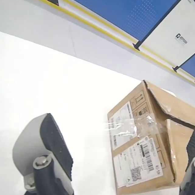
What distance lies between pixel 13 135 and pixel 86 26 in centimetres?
209.7

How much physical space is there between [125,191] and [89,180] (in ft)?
0.269

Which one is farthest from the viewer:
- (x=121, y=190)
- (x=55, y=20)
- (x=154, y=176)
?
(x=55, y=20)

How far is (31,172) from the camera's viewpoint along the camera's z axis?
8.7 cm

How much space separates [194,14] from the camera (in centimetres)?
226.3

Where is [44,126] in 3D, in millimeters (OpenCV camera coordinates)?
(-35, 20, 102)

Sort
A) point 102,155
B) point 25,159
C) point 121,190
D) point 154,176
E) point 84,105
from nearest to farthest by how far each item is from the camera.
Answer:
point 25,159
point 154,176
point 121,190
point 102,155
point 84,105

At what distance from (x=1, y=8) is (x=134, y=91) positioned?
63.17 inches

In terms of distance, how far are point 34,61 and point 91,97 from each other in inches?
7.02

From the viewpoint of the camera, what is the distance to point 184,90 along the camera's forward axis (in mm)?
3142

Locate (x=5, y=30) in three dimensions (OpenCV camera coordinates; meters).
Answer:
(-0.715, -0.518, 1.323)

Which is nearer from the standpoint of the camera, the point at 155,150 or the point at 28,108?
the point at 155,150

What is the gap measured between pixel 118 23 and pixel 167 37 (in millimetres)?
986

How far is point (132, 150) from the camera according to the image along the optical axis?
0.308 metres

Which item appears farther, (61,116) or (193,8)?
(193,8)

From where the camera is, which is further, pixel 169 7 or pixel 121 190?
pixel 169 7

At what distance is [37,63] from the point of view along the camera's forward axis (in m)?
0.435

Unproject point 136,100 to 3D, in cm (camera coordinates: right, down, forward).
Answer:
(9.5, 0.7, 34.8)

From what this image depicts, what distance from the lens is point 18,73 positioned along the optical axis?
0.387 meters

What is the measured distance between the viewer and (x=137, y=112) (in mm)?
334

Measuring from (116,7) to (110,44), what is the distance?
0.492 m

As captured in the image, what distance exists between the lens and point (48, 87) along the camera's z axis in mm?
406

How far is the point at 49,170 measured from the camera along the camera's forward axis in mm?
78
